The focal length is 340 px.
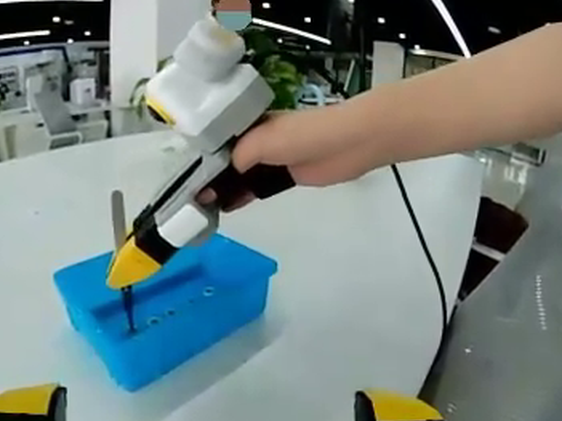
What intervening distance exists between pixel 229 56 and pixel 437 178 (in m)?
0.88

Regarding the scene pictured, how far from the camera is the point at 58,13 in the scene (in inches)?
137.21

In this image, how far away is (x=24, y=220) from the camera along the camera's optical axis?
1.430ft

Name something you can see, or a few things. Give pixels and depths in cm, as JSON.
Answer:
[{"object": "container", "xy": [228, 292], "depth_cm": 25.6}]

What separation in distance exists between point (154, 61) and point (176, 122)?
2739mm

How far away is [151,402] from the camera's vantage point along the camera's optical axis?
0.652 feet

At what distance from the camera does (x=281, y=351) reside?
0.883 feet

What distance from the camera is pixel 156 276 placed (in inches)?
12.92

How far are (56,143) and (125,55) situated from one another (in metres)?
1.33

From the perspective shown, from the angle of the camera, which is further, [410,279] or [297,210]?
[297,210]

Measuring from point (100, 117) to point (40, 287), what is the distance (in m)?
3.10

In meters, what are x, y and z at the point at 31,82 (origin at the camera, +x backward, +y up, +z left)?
(-2.082, 1.117, 1.991)

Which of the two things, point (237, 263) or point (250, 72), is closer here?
point (250, 72)

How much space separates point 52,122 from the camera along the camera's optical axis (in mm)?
1870

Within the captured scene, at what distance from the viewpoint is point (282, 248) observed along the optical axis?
0.44 meters

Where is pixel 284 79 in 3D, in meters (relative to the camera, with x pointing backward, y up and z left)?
(-0.725, 0.295, -0.016)

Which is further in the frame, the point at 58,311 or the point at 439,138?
the point at 58,311

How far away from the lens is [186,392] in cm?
21.4
